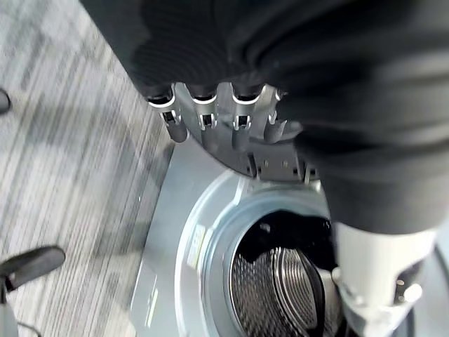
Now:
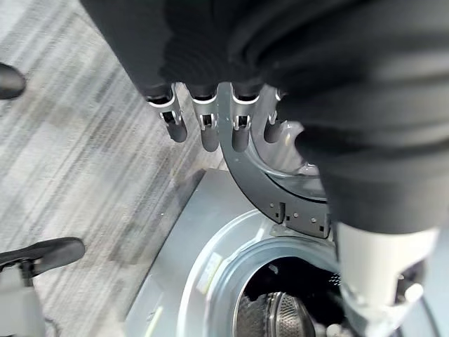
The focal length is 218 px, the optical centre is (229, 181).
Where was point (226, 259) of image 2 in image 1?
[210, 228]
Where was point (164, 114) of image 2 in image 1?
on the gripper
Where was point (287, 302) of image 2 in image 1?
[290, 255]
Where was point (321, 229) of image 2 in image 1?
[295, 171]
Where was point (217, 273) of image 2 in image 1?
[205, 244]
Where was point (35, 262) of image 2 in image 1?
[11, 277]
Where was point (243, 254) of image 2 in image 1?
[225, 219]
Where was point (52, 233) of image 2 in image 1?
[21, 243]
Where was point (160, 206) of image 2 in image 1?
[134, 191]
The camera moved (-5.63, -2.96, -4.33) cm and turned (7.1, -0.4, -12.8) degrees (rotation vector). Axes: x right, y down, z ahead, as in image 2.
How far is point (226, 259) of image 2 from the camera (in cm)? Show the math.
Same point in image 1: (210, 228)
Lens distortion: small
With the camera's turn undone = (210, 228) rotated by (-7.1, 0.4, 12.8) degrees = (198, 251)
Parallax in x = 198 - 226 = -28 px
Pixels from centre = 198 - 229 = -31 px
Depth = (focal length · move right - pixels from centre · move ahead) / parallax = (218 · (-5.63) - (-31) · (-4.33)) / (-28) = (-1227.34 - 134.23) / (-28) = -1361.57 / (-28) = 48.6 cm
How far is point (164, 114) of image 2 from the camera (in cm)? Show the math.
Same point in image 1: it moves with the camera, so can't triangulate
Depth by eye ≈ 13.8 cm
